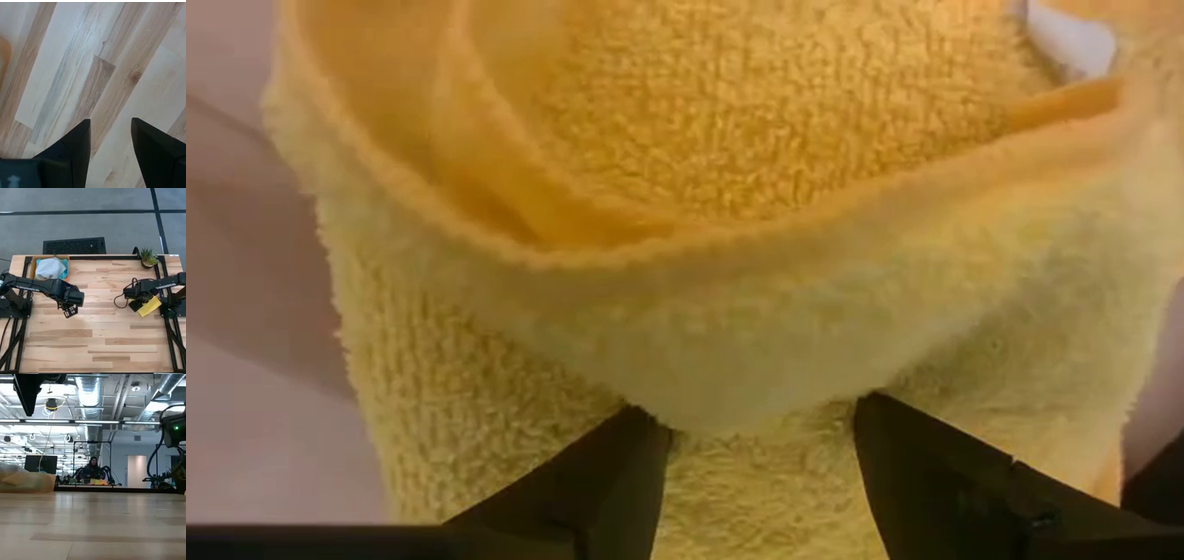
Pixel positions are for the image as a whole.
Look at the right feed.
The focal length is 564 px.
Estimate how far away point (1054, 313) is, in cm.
9.8
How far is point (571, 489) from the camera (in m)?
0.066
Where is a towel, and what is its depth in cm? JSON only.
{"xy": [747, 374], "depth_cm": 9.3}
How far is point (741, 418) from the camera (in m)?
0.100
